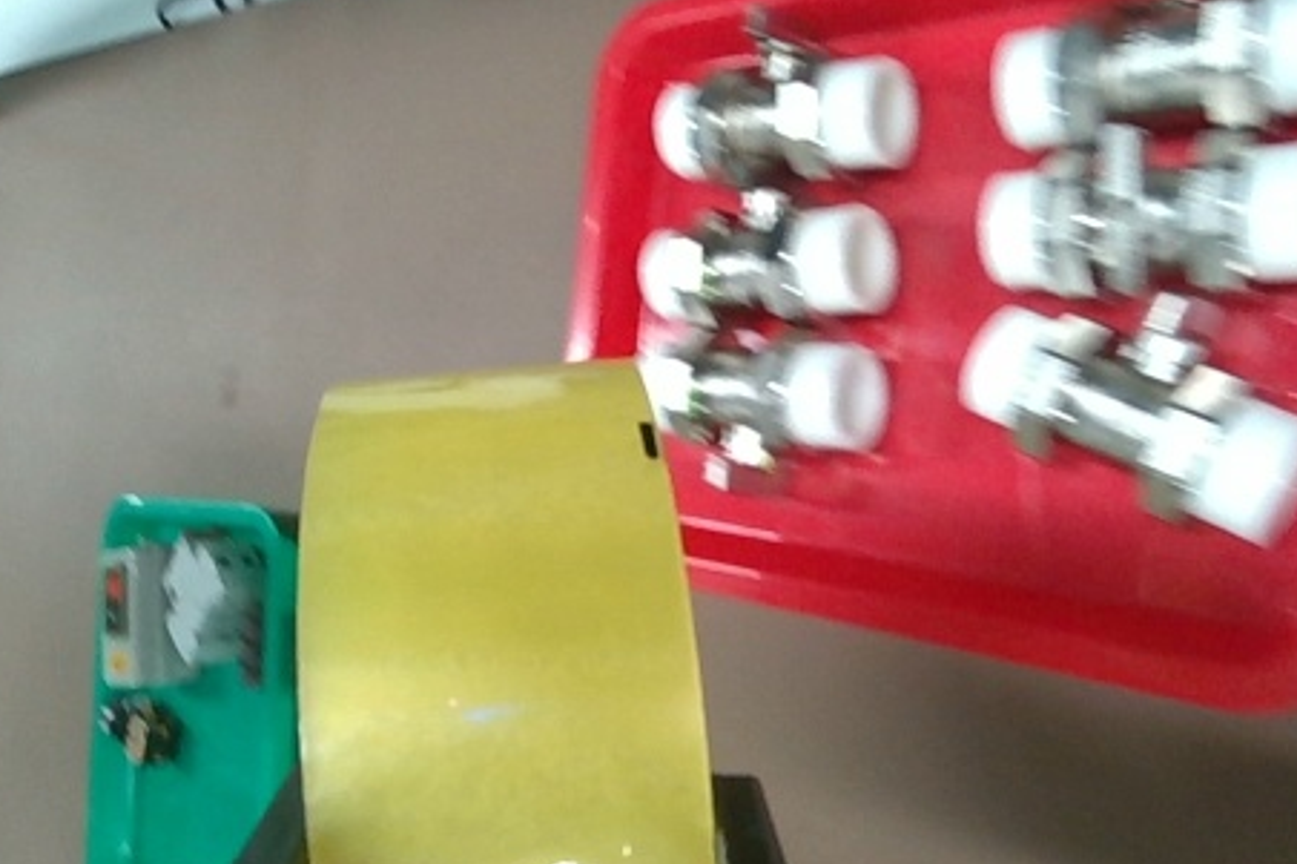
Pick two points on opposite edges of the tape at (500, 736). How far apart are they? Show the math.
Actual size ≈ 4.6 cm
Opposite edges: (301, 743), (700, 695)
Size in pixels = √((700 - 301)² + (743 - 695)²) = 402 px
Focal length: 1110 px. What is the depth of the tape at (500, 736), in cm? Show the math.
Distance = focal length · actual size / size in pixels = 1110 · 4.6 / 402 = 12.7 cm
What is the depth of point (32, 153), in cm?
110.8
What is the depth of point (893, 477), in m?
0.446
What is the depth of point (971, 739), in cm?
42.1
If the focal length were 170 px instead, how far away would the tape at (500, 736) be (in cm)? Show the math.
Distance = focal length · actual size / size in pixels = 170 · 4.6 / 402 = 1.9 cm
